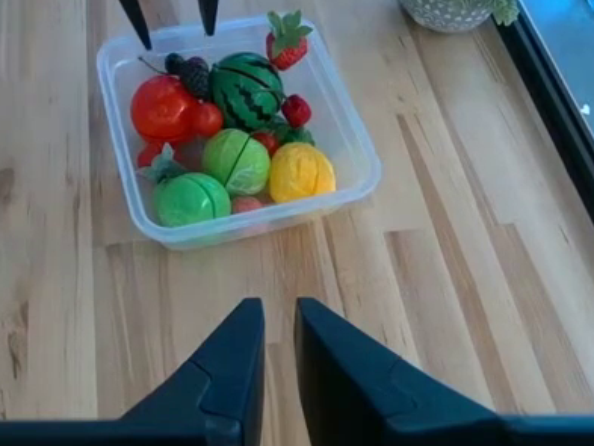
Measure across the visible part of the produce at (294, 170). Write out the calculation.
Real size ≈ 4.8 cm
Edge pixels: (270, 176), (330, 162)
Size in pixels = sqrt((330 - 270)^2 + (176 - 162)^2) = 62 px
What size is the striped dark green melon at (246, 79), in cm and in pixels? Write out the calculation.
Real size ≈ 6.1 cm
Edge pixels: (246, 53), (246, 129)
Size in pixels = 129 - 53 = 76 px
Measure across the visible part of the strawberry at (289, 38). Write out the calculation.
Real size ≈ 4.0 cm
Edge pixels: (289, 14), (289, 67)
Size in pixels = 67 - 14 = 53 px
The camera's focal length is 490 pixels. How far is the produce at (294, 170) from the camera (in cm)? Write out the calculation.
Depth = focal length * real size / size in pixels = 490 * 4.8 / 62 = 37.9 cm
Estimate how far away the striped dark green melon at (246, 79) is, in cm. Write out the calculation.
Depth = focal length * real size / size in pixels = 490 * 6.1 / 76 = 39.3 cm
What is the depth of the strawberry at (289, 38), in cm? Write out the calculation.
Depth = focal length * real size / size in pixels = 490 * 4.0 / 53 = 37.0 cm
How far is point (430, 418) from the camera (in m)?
0.057
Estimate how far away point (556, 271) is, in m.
0.404
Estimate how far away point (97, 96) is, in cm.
44.6
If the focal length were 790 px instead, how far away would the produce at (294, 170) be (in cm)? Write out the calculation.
Depth = focal length * real size / size in pixels = 790 * 4.8 / 62 = 61.2 cm
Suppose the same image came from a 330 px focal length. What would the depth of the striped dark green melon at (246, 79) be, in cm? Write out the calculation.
Depth = focal length * real size / size in pixels = 330 * 6.1 / 76 = 26.5 cm
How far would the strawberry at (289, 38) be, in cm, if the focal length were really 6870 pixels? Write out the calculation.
Depth = focal length * real size / size in pixels = 6870 * 4.0 / 53 = 518.5 cm
